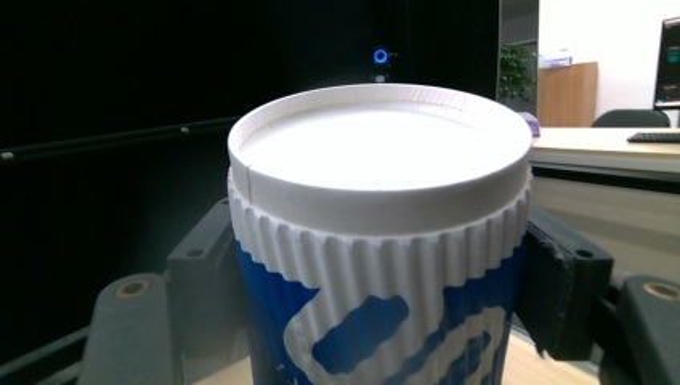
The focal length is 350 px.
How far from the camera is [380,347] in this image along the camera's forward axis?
61 millimetres

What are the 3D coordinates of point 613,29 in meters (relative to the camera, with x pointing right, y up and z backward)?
(3.792, 2.257, -4.764)

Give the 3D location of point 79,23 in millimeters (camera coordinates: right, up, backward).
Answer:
(-767, 503, -1022)

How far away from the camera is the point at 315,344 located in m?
0.063

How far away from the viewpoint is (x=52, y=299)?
1.142 m

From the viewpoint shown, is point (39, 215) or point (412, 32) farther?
point (412, 32)

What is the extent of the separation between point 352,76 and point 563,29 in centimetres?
529.3

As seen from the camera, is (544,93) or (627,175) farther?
(544,93)

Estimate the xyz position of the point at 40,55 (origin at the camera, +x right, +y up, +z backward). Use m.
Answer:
(-0.854, 0.396, -0.992)

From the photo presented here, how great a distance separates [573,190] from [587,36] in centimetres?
483.5

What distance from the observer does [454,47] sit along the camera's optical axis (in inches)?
59.73

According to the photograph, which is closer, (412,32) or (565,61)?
(412,32)

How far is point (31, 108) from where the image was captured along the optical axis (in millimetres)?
1008

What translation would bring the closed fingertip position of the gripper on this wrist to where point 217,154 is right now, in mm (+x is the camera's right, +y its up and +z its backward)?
(-477, 157, -1229)

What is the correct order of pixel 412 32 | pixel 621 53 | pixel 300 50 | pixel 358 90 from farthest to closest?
pixel 621 53
pixel 412 32
pixel 300 50
pixel 358 90

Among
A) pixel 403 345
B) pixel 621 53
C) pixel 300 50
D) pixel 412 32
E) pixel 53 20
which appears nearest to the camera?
pixel 403 345

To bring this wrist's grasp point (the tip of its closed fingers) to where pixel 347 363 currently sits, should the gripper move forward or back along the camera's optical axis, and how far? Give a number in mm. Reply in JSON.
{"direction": "back", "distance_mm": 49}

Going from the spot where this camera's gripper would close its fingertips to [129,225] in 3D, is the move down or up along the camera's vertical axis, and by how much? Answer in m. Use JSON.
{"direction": "down", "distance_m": 0.105}

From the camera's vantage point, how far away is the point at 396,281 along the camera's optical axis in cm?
5.7

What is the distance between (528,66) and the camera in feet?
18.491

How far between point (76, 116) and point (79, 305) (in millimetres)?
645

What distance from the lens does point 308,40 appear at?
4.842ft

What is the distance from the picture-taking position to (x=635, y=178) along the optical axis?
1.036 meters

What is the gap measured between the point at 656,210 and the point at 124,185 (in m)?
1.979

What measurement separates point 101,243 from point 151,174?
28.6 centimetres

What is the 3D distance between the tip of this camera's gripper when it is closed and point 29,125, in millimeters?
1305

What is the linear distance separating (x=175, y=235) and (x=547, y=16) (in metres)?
6.359
